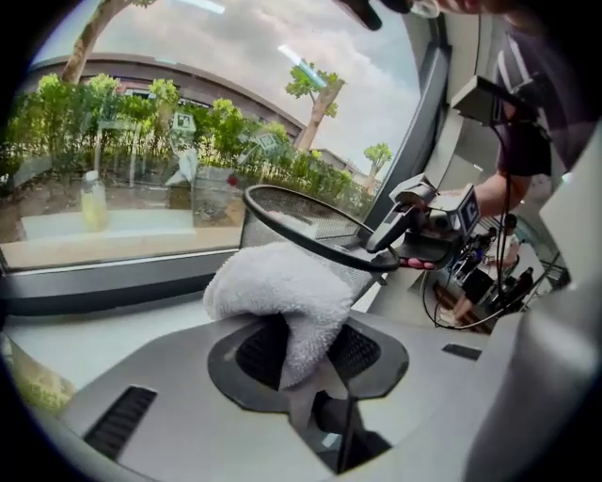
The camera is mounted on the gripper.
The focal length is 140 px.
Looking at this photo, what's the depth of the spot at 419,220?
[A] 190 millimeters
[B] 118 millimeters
[A]
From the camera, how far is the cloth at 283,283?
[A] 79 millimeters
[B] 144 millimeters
[A]
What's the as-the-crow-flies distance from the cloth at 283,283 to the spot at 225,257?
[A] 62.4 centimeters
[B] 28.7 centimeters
[B]
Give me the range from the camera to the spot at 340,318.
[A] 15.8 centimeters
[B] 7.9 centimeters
[B]
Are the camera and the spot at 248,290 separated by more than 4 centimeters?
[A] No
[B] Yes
[B]
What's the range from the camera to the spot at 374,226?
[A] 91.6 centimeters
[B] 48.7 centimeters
[A]
